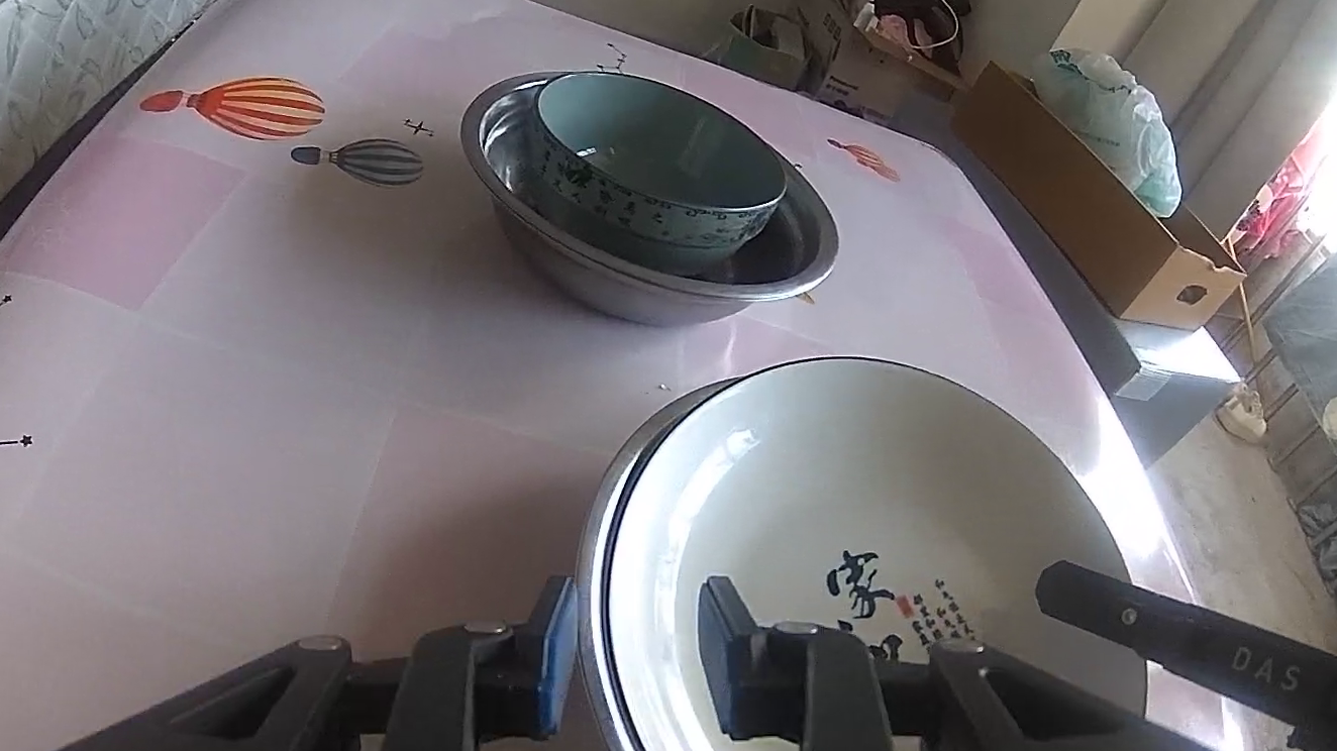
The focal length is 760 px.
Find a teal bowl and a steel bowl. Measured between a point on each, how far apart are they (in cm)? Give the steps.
Teal bowl: at (643, 136), depth ≈ 34.8 cm
Steel bowl: at (790, 255), depth ≈ 31.6 cm
Gap across the image ≈ 9.1 cm
Depth gap = 34.8 - 31.6 = 3.2 cm
Distance = sqrt(gap across the image^2 + depth gap^2) = sqrt(9.1^2 + 3.2^2) = 9.6 cm
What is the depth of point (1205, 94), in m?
1.023
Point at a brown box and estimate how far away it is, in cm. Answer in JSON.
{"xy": [1165, 274], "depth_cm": 69.2}
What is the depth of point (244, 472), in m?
0.207
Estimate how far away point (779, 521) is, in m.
0.205
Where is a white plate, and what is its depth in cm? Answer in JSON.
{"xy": [845, 488], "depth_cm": 21.6}
